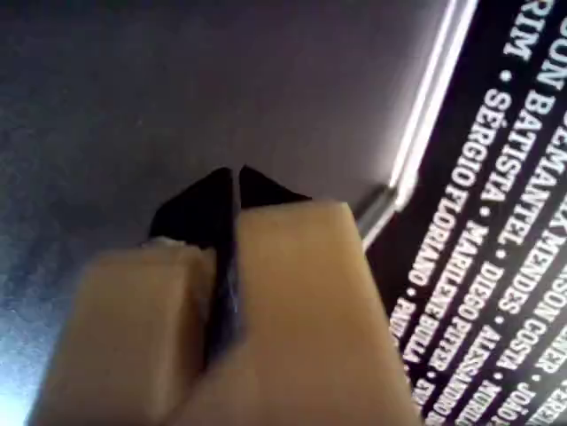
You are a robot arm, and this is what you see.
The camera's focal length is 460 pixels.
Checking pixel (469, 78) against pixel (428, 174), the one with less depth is pixel (469, 78).
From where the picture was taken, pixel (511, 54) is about 20.0 in away.
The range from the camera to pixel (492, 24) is 19.9 in.
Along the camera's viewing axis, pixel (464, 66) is 21.3 in out.
